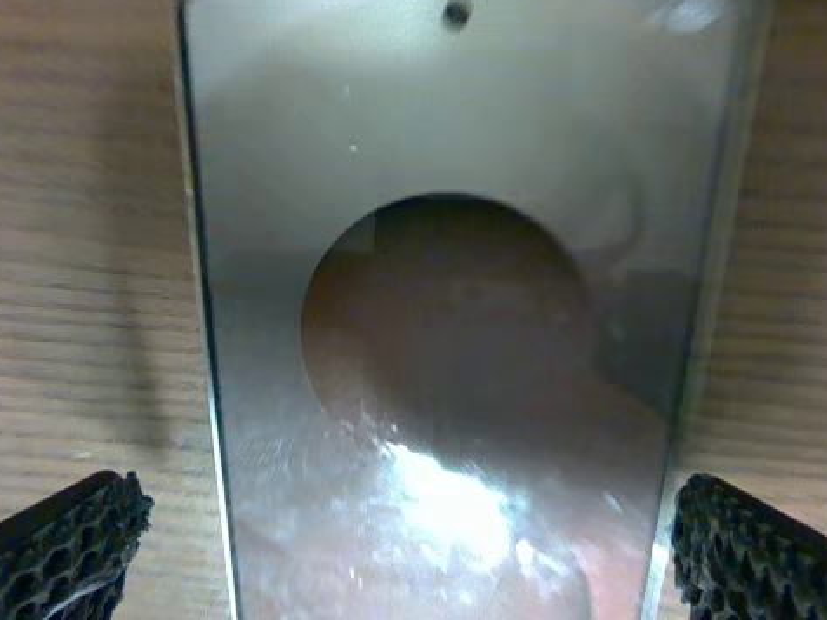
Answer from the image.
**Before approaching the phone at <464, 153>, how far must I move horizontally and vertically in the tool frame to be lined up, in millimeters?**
right: 10 millimeters, up: 55 millimeters

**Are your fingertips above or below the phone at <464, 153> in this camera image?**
below

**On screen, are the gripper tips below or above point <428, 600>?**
above

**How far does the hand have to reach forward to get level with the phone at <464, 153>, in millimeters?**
19 millimeters

